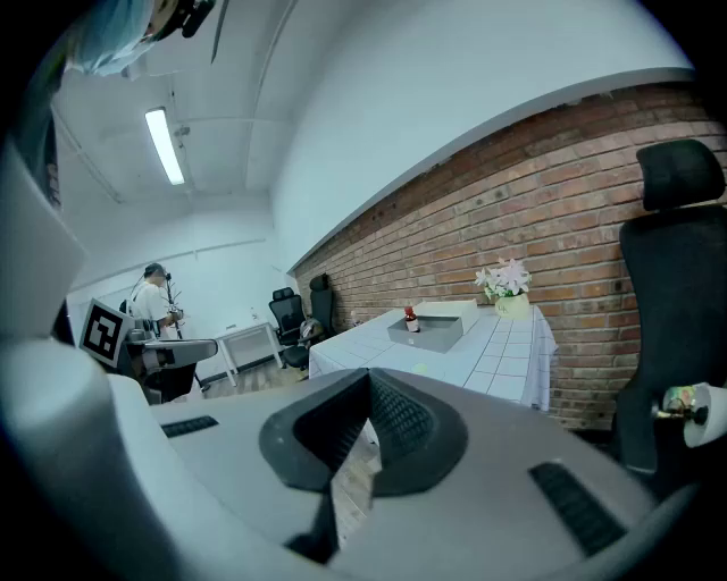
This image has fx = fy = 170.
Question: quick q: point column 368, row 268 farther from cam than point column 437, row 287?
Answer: Yes.

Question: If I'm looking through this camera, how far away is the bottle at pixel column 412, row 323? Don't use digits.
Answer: Sixty-two centimetres.

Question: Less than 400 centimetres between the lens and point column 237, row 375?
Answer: Yes.

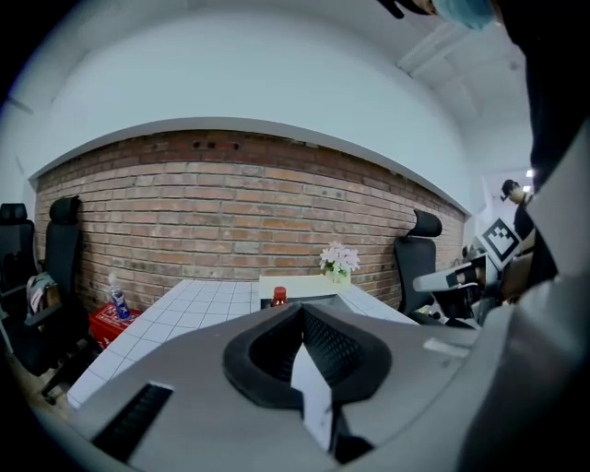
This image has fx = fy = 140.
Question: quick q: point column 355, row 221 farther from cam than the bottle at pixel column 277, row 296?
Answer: Yes.

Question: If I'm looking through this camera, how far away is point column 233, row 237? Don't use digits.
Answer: Fifty-eight centimetres.

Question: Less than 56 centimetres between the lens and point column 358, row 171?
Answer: No.

